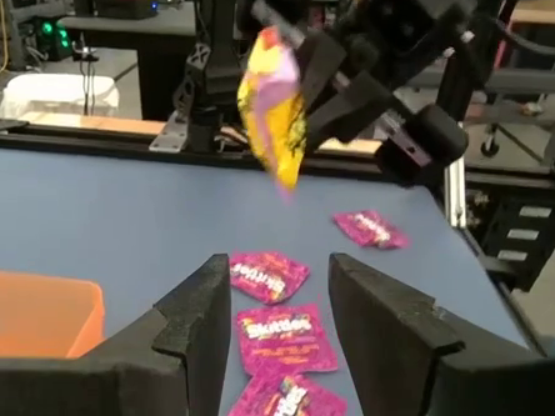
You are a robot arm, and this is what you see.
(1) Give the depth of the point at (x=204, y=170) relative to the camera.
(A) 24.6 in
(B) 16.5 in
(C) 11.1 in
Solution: A
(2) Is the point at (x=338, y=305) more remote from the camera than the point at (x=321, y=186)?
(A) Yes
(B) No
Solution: B
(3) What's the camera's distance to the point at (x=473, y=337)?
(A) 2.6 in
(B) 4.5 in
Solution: A
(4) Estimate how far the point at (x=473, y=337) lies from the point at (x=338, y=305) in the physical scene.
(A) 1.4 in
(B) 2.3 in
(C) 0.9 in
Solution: A
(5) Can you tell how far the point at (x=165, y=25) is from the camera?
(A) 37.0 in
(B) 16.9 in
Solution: A
